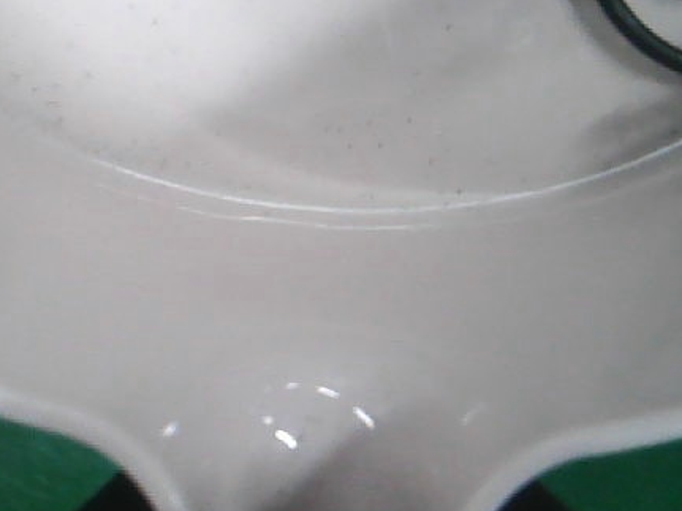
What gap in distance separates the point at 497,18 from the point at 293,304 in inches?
2.63

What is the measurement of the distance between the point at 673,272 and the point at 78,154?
0.107 m

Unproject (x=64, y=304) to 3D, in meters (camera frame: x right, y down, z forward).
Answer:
(-0.041, 0.007, 0.116)

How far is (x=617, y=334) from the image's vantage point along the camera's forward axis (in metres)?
0.116

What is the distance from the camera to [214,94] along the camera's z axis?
150 mm

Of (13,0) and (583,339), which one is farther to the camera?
(13,0)

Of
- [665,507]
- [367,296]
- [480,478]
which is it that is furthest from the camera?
[665,507]

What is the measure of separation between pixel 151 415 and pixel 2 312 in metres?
0.026

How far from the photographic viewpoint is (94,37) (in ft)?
0.486

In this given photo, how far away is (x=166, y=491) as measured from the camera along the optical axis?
8.6cm

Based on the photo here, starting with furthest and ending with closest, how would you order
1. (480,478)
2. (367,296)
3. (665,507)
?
(665,507) > (367,296) > (480,478)

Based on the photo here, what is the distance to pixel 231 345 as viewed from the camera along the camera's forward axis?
12.0cm

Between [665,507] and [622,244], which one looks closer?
[622,244]

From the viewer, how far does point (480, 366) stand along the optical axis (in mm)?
118

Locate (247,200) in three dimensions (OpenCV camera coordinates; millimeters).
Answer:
(-18, -11, 151)

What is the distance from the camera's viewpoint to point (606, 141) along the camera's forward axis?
149 millimetres

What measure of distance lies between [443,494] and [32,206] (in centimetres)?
8.3

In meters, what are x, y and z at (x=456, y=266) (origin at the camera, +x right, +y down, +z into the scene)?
(0.020, 0.002, 0.137)

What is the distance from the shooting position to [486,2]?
14.6 centimetres

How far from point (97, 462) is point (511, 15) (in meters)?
0.142

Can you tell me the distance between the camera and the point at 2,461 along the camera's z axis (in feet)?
0.634

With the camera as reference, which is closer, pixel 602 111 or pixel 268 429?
pixel 268 429
